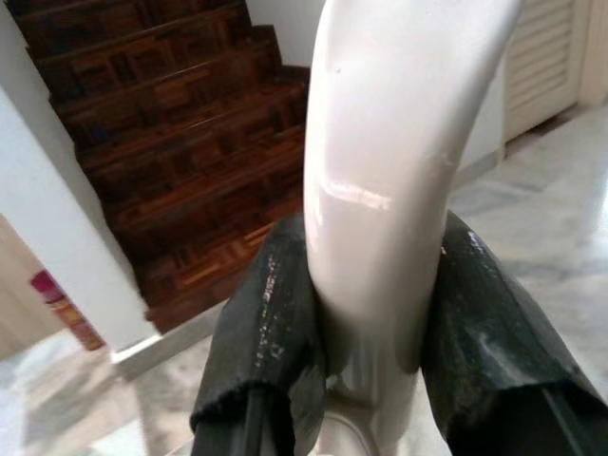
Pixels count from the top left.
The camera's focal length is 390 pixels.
Report the depth value at point x=403, y=241.

Approximately 56 mm.

Figure out whether point x=129, y=384 or point x=373, y=105 is nearer the camera.

Point x=373, y=105.

Say how far point x=317, y=251 is from point x=373, y=105.

Approximately 23 mm.

Let me check the distance from point x=388, y=417 to point x=403, y=241.

Approximately 40 mm.

